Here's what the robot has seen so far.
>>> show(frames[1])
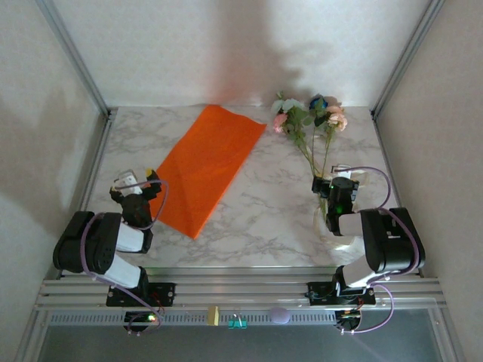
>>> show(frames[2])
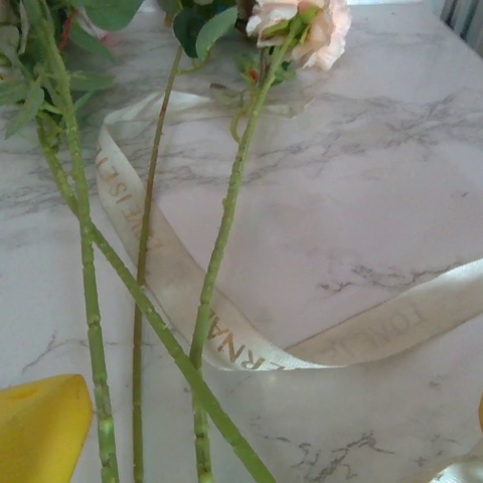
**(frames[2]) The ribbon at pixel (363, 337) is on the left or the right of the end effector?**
Right

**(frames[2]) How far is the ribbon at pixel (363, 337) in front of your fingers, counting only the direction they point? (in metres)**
0.07 m

